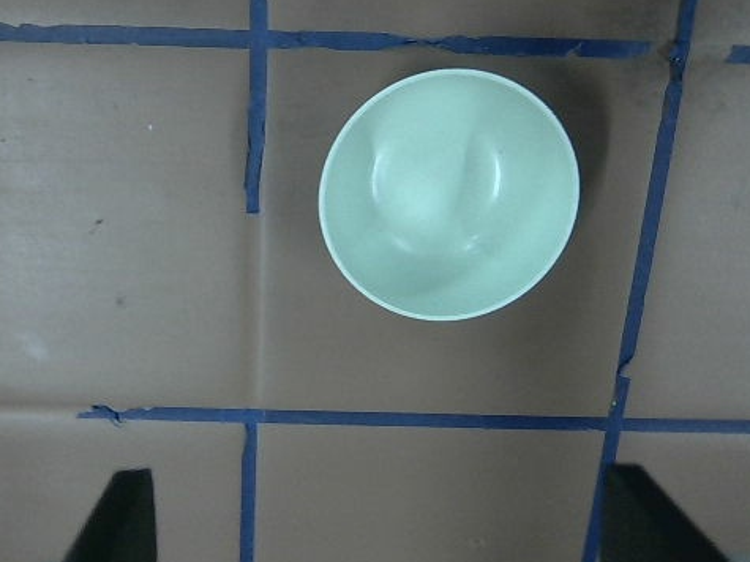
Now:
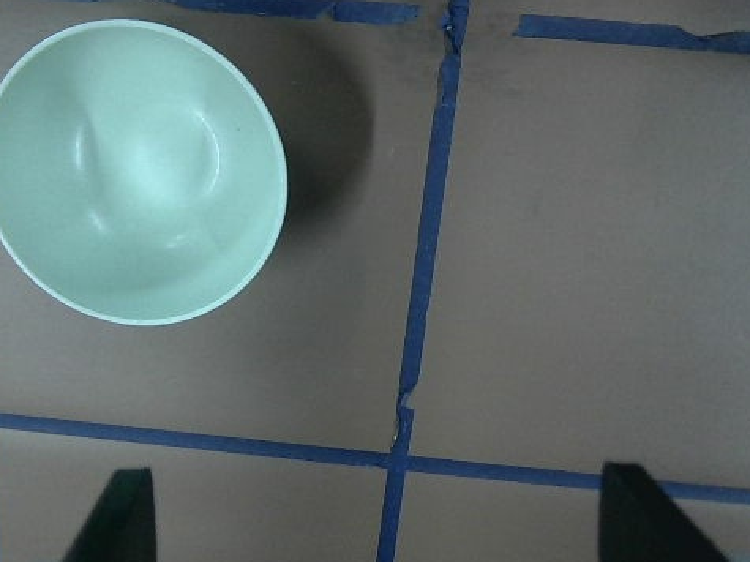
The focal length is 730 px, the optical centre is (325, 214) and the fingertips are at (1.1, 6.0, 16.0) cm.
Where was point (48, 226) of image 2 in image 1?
[352, 240]
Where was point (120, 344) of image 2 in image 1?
[382, 341]
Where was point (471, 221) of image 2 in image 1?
[685, 217]
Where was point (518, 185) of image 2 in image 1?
[725, 185]
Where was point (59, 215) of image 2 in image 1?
[360, 233]
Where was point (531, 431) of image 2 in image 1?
[725, 389]
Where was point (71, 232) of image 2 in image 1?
[370, 247]
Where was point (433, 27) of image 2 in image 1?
[661, 59]
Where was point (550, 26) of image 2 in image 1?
out of view
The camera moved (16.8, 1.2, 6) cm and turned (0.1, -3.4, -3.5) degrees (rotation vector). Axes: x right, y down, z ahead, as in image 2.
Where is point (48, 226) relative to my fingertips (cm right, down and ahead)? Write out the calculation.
Match in image 1: (352, 240)
Lens distortion: small
Corrected for the turn = (352, 240) rotated by (-0.1, 3.4, 3.5) degrees = (394, 244)
Parallax in x = 394 - 48 = 346 px
Pixels from centre = 394 - 325 = 69 px
Depth = (focal length * move right - pixels from centre * move ahead) / parallax = (730 * 16.8 - 69 * 6) / 346 = (12264 - 414) / 346 = 11850 / 346 = 34.2 cm
Right of the camera = (x - centre x) * depth / focal length = (48 - 325) * 34.2 / 730 = -13.0 cm
Down from the camera = (y - centre y) * depth / focal length = (226 - 214) * 34.2 / 730 = 0.6 cm
From the fingertips = (right, down, depth) - fingertips = (-13.0, 0.6, 34.2) - (1.1, 6.0, 16.0) = (-14.1, -5.4, 18.2) cm
Would closing now pinch that exact spot? no
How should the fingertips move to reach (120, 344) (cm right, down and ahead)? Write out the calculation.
Match in image 1: (382, 341)
Lens distortion: small
Corrected for the turn = (382, 341) rotated by (-0.1, 3.4, 3.5) degrees = (418, 348)
Parallax in x = 418 - 120 = 298 px
Pixels from centre = 418 - 325 = 93 px
Depth = (focal length * move right - pixels from centre * move ahead) / parallax = (730 * 16.8 - 93 * 6) / 298 = (12264 - 558) / 298 = 11706 / 298 = 39.3 cm
Right of the camera = (x - centre x) * depth / focal length = (120 - 325) * 39.3 / 730 = -11.0 cm
Down from the camera = (y - centre y) * depth / focal length = (344 - 214) * 39.3 / 730 = 7.0 cm
From the fingertips = (right, down, depth) - fingertips = (-11.0, 7.0, 39.3) - (1.1, 6.0, 16.0) = (-12.1, 1.0, 23.3) cm
Would closing now pinch that exact spot? no
